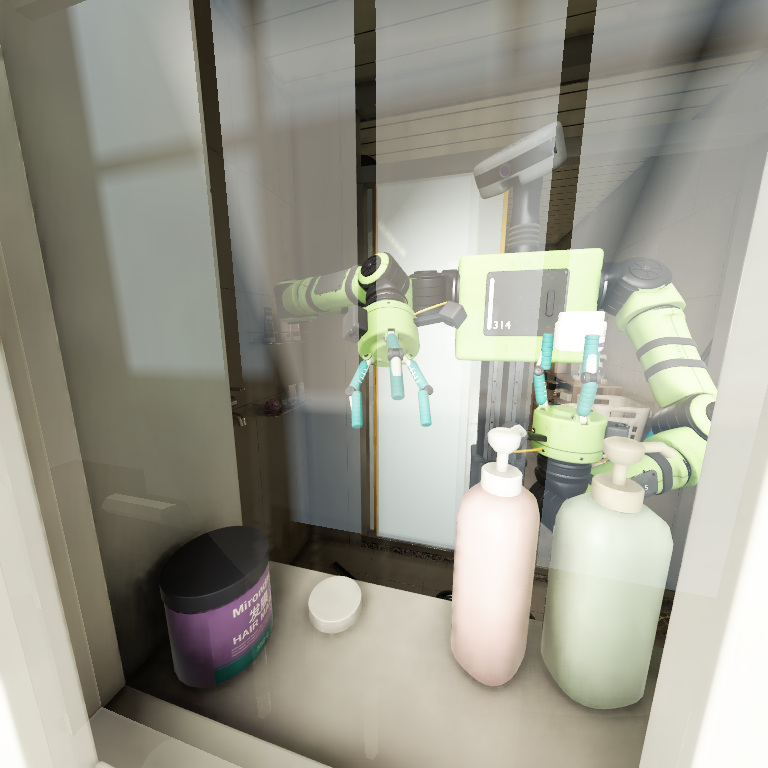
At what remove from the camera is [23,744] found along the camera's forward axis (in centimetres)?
11.9

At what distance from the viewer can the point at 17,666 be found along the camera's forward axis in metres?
0.116

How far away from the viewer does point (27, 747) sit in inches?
4.72

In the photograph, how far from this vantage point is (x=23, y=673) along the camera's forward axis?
11.8 centimetres

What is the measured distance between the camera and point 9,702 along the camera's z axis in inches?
4.51

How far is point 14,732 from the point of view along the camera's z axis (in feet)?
0.382
